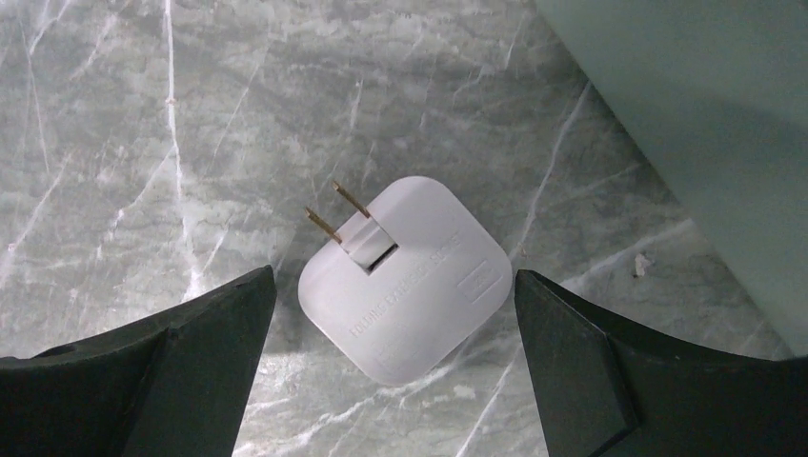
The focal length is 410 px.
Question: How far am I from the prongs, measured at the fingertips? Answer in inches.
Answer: 1.3 in.

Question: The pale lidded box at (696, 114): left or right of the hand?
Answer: Right.

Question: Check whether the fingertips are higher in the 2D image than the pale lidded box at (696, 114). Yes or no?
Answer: No.

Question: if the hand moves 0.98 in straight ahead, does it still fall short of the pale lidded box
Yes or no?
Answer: No.

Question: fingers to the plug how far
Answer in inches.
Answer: 0.3 in.

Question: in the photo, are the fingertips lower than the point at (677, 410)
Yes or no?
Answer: No.

